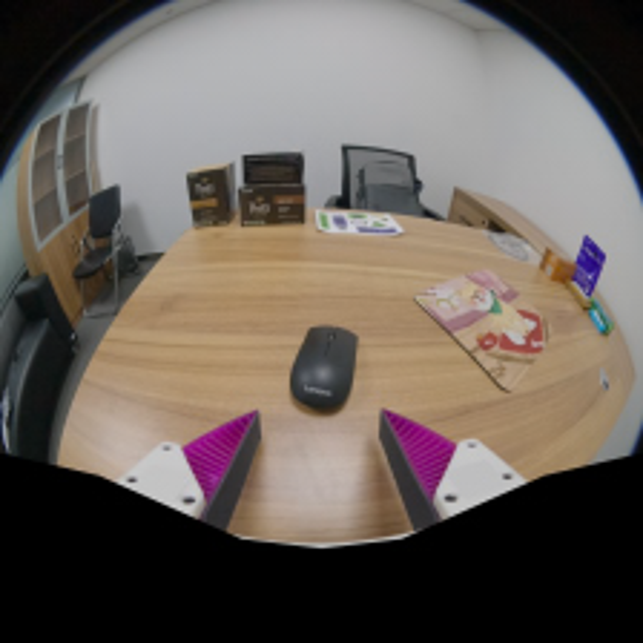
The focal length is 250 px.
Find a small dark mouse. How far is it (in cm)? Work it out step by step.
Position in the image: (325, 365)
Edges: (293, 362), (352, 371)
Size in pixels = sqrt((352 - 293)^2 + (371 - 362)^2) = 60 px
Actual size: about 5.7 cm
Distance from the camera = focal length * actual size / size in pixels = 250 * 5.7 / 60 = 23.8 cm
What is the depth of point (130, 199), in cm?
142.4
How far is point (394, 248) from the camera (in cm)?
48.0
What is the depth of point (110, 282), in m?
1.63
